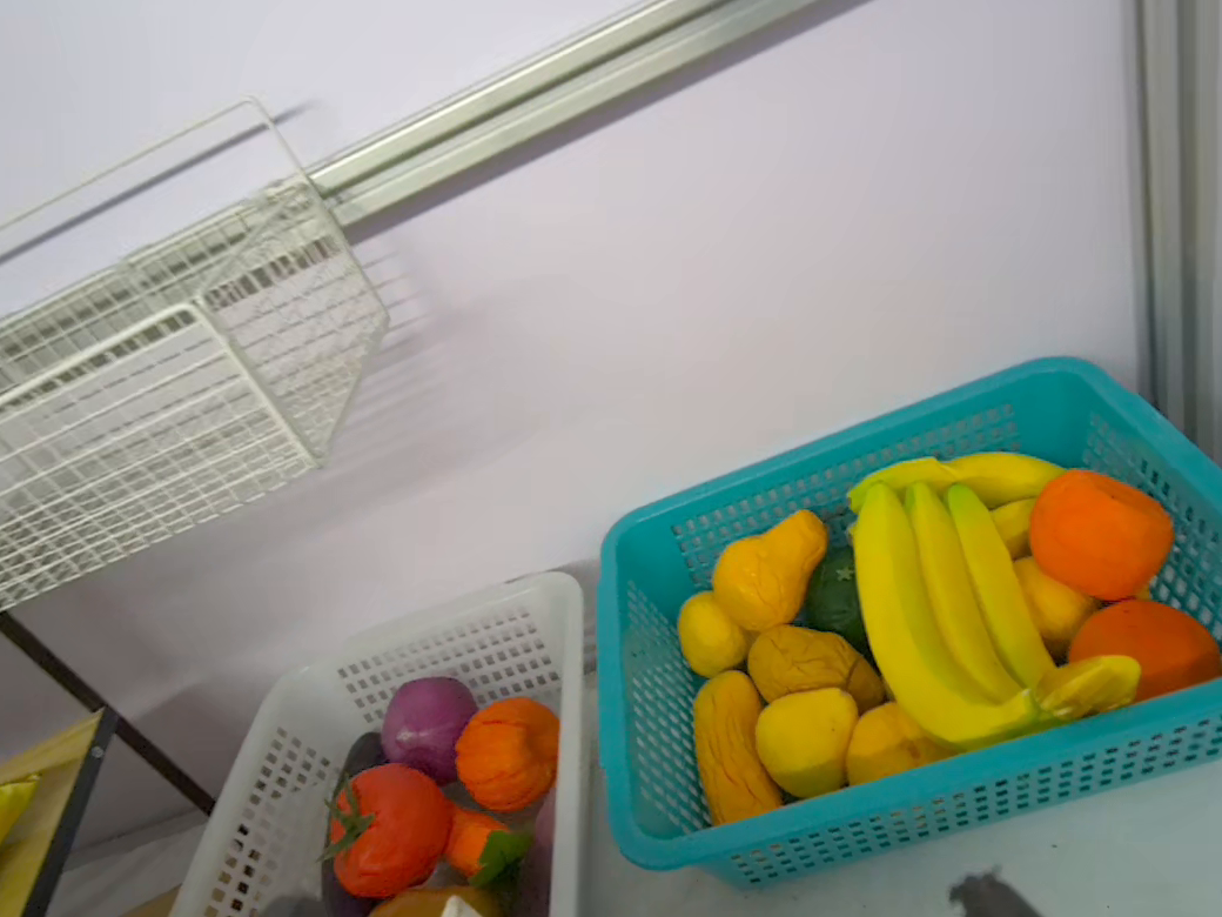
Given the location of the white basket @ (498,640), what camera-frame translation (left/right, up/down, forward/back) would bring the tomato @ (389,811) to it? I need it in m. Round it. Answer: right: 0.05 m, up: 0.08 m and forward: 0.11 m
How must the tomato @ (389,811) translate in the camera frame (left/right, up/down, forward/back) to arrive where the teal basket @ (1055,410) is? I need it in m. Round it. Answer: right: 0.43 m, up: 0.23 m and forward: 0.04 m
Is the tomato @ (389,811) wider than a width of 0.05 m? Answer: yes
